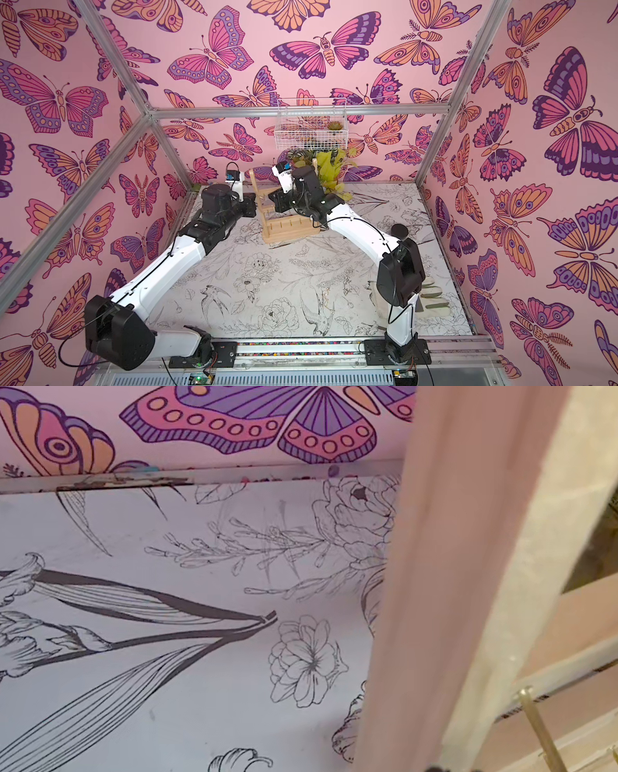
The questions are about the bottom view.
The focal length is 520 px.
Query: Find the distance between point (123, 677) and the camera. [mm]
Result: The depth is 413 mm.
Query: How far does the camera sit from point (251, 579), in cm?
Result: About 44.7 cm from the camera.
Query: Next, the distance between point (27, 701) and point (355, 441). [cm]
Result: Somewhere around 29.7 cm.
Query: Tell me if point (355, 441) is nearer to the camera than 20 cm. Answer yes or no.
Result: no
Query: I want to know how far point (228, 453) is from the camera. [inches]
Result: It's about 19.6 in away.
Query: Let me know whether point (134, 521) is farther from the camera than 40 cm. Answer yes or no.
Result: yes
